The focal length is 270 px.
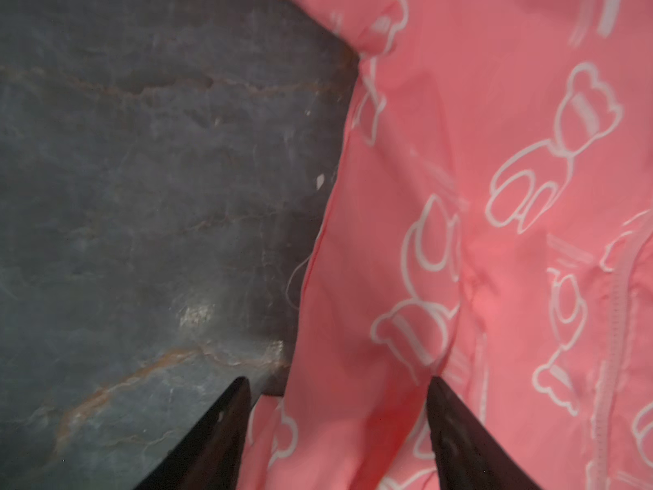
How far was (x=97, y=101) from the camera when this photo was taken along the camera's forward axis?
0.12 m

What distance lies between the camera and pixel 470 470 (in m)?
0.06

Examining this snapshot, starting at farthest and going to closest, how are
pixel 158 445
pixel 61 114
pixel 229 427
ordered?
pixel 158 445 > pixel 61 114 > pixel 229 427

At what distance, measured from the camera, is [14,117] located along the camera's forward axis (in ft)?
0.38

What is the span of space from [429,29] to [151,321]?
16.8 cm

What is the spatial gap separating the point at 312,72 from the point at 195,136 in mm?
61

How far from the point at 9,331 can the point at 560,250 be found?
0.841 ft

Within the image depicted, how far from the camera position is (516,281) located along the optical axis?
12.8cm

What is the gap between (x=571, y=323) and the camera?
13.9 cm

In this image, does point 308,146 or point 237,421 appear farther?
point 308,146

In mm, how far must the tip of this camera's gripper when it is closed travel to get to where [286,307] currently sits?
53

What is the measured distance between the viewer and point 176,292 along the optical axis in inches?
5.22

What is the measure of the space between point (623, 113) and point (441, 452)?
0.15m

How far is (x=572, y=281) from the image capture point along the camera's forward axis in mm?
137

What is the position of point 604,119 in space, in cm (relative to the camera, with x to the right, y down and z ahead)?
(11.9, -5.0, 11.3)

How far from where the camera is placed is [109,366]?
0.437ft

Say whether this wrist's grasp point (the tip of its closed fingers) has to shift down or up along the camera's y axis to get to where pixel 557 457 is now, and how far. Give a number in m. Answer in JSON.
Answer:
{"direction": "down", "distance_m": 0.055}

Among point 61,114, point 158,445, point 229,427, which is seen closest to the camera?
point 229,427

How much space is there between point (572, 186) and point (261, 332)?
15.9 cm

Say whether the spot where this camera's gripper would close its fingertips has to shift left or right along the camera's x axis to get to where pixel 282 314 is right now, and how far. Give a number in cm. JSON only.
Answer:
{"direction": "left", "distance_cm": 2.5}

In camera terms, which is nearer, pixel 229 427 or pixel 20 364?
pixel 229 427

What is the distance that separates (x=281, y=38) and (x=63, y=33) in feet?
0.29

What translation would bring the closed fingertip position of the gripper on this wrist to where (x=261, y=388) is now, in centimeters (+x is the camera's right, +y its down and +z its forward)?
(-3.6, 2.1, 4.8)

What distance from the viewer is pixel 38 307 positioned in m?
0.13

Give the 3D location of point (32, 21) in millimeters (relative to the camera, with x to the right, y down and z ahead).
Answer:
(-119, -85, 112)

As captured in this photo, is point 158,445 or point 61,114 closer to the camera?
point 61,114

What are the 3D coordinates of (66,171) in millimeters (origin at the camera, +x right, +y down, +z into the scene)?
(-112, -30, 120)
